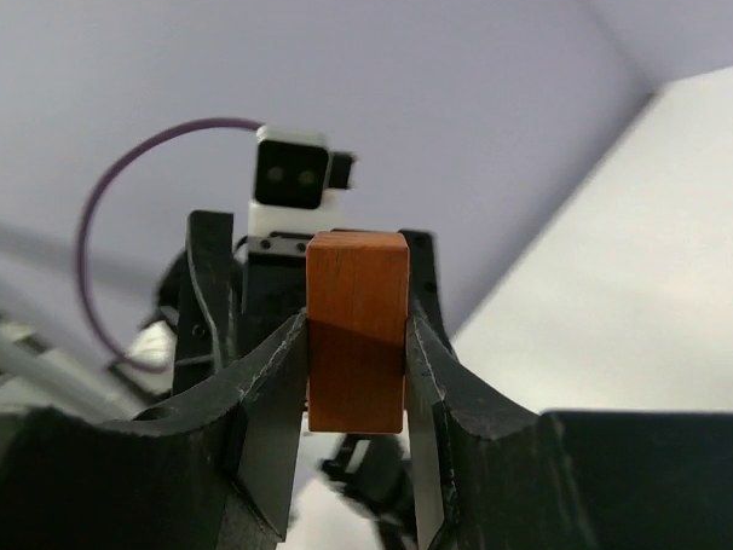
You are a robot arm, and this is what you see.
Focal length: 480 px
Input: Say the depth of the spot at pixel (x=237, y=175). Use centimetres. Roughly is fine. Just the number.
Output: 74
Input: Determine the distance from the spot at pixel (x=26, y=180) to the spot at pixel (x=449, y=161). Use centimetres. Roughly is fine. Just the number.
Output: 65
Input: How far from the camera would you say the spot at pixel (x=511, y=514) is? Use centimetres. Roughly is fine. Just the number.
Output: 5
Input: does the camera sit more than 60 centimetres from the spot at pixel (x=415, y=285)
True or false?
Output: False.
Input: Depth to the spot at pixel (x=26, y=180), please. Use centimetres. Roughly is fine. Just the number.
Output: 69
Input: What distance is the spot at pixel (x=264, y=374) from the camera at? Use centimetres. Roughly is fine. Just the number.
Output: 10
